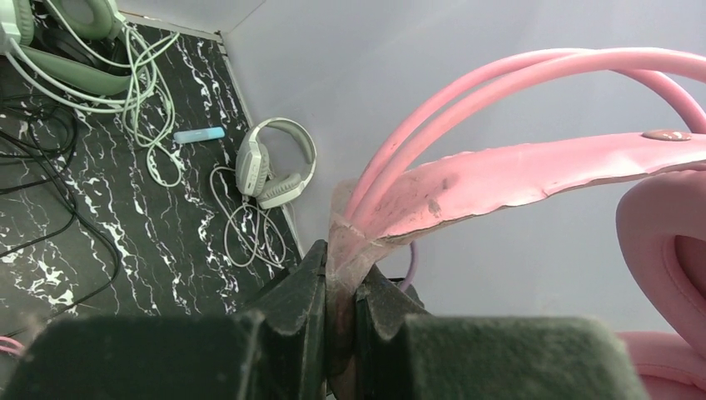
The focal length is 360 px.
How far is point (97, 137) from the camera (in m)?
0.59
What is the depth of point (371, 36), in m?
0.77
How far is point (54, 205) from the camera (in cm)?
50.8
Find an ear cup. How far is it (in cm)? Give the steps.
Position in the image: (283, 183)
Edge pixels: (260, 194), (300, 176)
Span in pixels = sqrt((300 - 260)^2 + (194 - 176)^2) = 44 px
Physical span: about 10.0 cm
Distance = focal length * physical span / span in pixels = 360 * 10.0 / 44 = 81.8 cm
